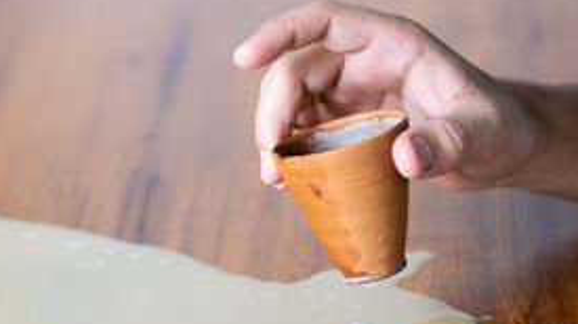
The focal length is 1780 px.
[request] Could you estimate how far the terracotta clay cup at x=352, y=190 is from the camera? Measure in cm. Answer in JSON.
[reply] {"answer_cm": 81.7}
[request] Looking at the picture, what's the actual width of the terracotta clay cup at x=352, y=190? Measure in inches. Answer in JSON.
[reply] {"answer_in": 2.0}
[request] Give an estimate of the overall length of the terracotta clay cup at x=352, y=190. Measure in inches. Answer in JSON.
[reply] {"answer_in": 3.0}
